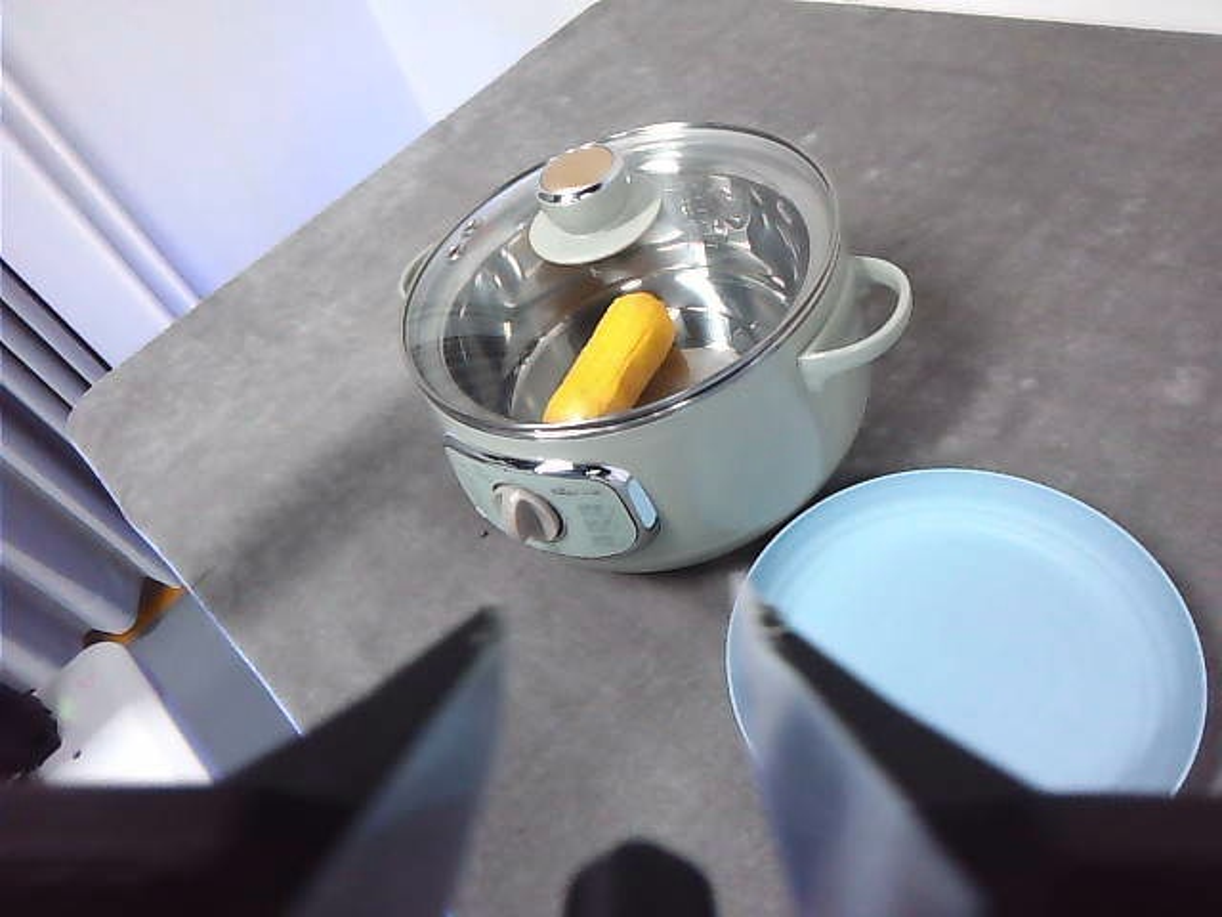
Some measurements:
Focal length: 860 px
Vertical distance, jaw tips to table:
287 mm
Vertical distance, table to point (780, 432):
86 mm
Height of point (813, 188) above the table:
134 mm
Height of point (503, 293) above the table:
99 mm
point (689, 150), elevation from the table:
133 mm
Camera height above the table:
400 mm
